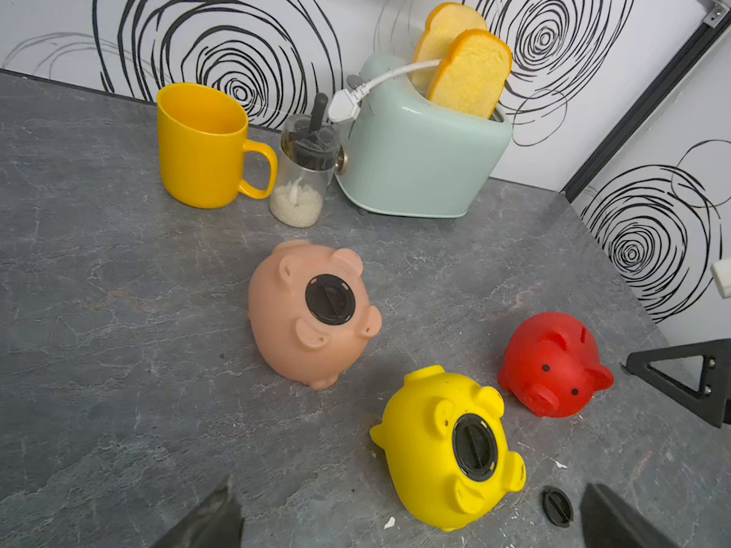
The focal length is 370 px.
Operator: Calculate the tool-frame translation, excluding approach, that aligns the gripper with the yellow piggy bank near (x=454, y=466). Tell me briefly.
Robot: It's 1.3 inches to the right and 5.5 inches down.
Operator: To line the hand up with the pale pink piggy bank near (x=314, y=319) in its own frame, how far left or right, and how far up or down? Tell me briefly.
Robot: Shift 2.9 inches to the left and 2.5 inches down.
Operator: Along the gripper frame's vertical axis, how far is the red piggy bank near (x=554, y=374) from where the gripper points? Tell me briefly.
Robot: Shift 6.5 inches down.
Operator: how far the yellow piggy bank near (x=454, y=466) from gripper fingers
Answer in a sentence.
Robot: The straight-line distance between the gripper tips and the yellow piggy bank near (x=454, y=466) is 7.5 inches.
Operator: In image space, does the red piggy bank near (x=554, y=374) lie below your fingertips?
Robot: No.
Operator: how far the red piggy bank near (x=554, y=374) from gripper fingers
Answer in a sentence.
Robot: The straight-line distance between the gripper tips and the red piggy bank near (x=554, y=374) is 13.2 inches.
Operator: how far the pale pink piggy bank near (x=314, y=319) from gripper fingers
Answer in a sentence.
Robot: The straight-line distance between the gripper tips and the pale pink piggy bank near (x=314, y=319) is 8.4 inches.
